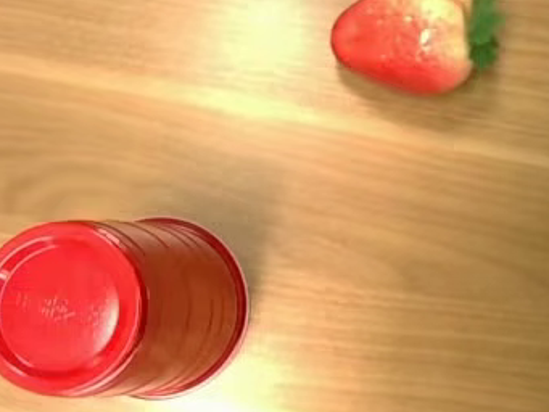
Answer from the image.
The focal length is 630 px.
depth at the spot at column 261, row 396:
32.7 centimeters.
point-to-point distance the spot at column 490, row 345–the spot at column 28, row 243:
22.3 centimeters.
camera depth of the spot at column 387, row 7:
30.8 centimeters.
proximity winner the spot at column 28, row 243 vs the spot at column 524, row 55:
The spot at column 28, row 243.
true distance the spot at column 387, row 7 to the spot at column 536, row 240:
14.3 centimeters.
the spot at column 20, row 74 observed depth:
37.2 centimeters.
